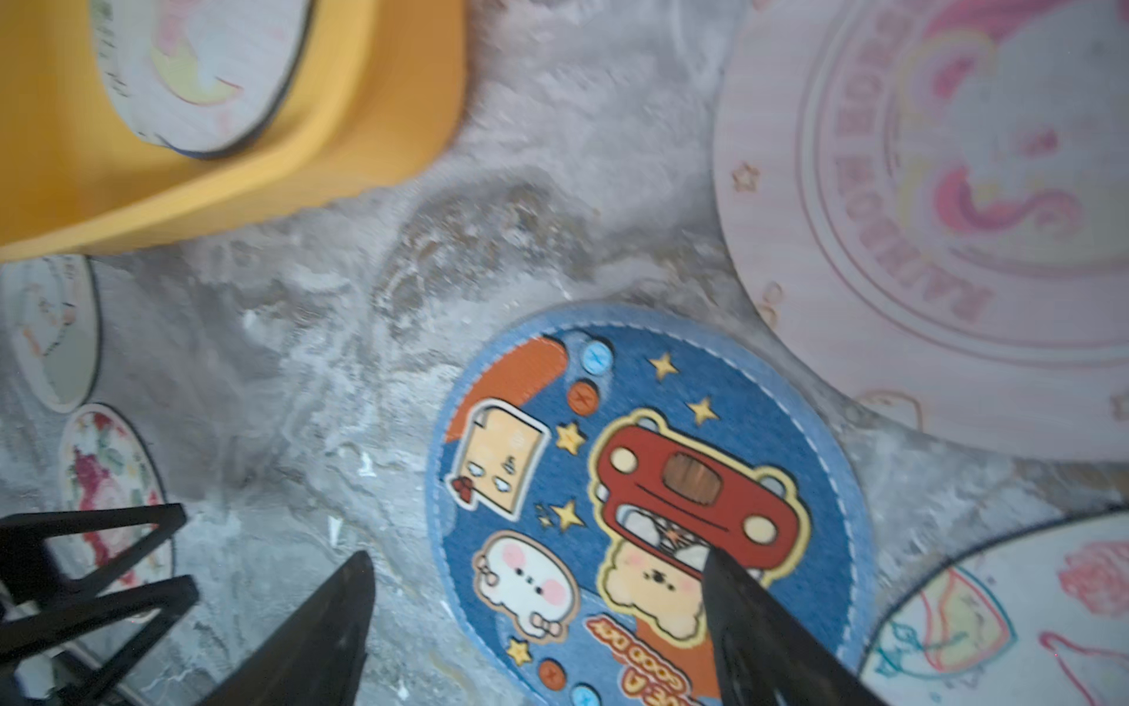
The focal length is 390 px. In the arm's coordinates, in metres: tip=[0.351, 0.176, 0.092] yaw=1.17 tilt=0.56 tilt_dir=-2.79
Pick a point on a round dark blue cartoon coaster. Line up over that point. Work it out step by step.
Round dark blue cartoon coaster: pixel (625, 445)
Spot straight below the gripper: (619, 466)
Offset right in the image ≈ 0.002 m
Offset up in the image ≈ 0.010 m
Image right, in the arm's axes = (cos(yaw), sin(yaw)) = (cos(1.17), sin(1.17)) = (0.390, 0.921)
Image up, in the arm's axes = (-sin(yaw), cos(yaw)) = (-0.921, 0.390)
Move = offset right × image right + offset up × image up = 0.002 × (0.390, 0.921) + 0.010 × (-0.921, 0.390) = (-0.008, 0.006) m
New position = tip + move = (0.351, 0.176) + (-0.008, 0.006) = (0.343, 0.182) m
Distance to move = √((-0.008)² + 0.006²) = 0.010 m
Lined up before moving (within 0.02 m)? 0.010 < 0.02, so yes
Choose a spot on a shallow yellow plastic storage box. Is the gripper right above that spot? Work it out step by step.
Shallow yellow plastic storage box: pixel (96, 192)
Spot straight below the gripper: (619, 466)
Offset right in the image ≈ -0.379 m
Offset up in the image ≈ 0.140 m
Image right, in the arm's axes = (cos(yaw), sin(yaw)) = (cos(1.17), sin(1.17)) = (0.390, 0.921)
Image up, in the arm's axes = (-sin(yaw), cos(yaw)) = (-0.921, 0.390)
Move = offset right × image right + offset up × image up = -0.379 × (0.390, 0.921) + 0.140 × (-0.921, 0.390) = (-0.277, -0.294) m
New position = tip + move = (0.351, 0.176) + (-0.277, -0.294) = (0.074, -0.118) m
Distance to move = √((-0.277)² + (-0.294)²) = 0.404 m
Lined up (within 0.02 m)? 0.404 ≥ 0.02, so no
